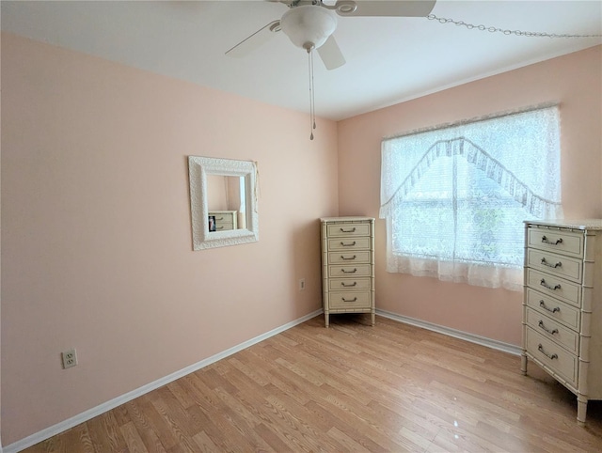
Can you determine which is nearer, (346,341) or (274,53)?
(274,53)

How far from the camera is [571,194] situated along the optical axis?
201 centimetres

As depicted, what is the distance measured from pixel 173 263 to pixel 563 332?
2582mm

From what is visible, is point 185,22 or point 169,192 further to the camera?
point 169,192

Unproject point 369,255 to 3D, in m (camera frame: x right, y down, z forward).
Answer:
(0.70, 0.29, 2.90)

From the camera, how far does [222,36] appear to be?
1646 millimetres

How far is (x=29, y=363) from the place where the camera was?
5.19ft

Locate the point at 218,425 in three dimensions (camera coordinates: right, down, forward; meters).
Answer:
(-0.49, 1.18, 1.68)

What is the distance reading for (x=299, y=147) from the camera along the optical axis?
9.93ft

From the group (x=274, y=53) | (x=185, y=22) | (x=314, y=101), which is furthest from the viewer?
(x=314, y=101)

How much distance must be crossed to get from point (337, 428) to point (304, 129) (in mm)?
2650

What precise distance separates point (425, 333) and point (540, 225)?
1.46 m

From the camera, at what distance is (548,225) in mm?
1718

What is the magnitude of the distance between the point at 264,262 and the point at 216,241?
1.87 feet

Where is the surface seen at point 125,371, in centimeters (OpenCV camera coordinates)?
(-120, 99, 193)

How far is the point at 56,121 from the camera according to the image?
164cm

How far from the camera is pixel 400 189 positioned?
288cm

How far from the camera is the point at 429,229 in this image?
271cm

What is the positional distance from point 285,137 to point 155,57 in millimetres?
1325

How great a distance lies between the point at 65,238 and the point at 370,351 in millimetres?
2365

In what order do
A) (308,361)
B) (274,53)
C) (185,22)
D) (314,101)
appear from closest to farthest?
(185,22) → (274,53) → (308,361) → (314,101)

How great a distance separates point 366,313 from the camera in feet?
10.7

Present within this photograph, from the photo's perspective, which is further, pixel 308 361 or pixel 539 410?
pixel 308 361
